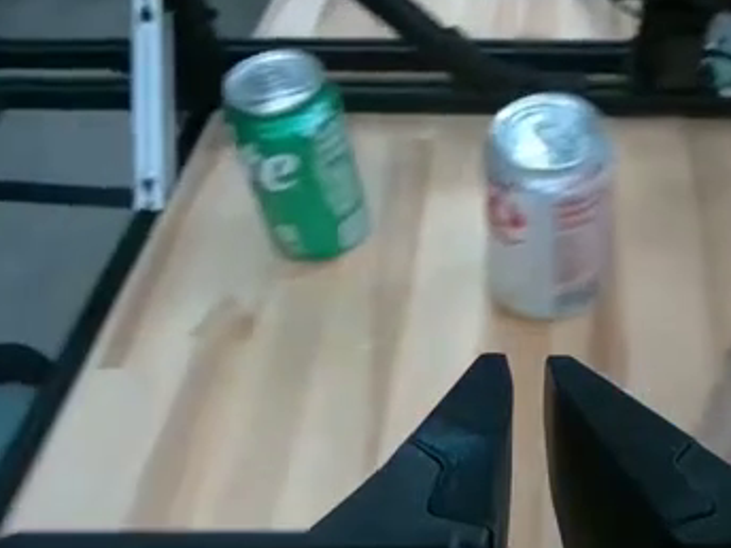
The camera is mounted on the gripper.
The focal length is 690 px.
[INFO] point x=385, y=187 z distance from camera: 49.3 centimetres
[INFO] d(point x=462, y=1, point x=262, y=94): 33.3 centimetres
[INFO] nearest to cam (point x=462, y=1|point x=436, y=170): point x=436, y=170
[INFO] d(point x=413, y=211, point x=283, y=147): 12.3 centimetres
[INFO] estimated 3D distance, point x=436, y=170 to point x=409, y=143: 3.8 centimetres
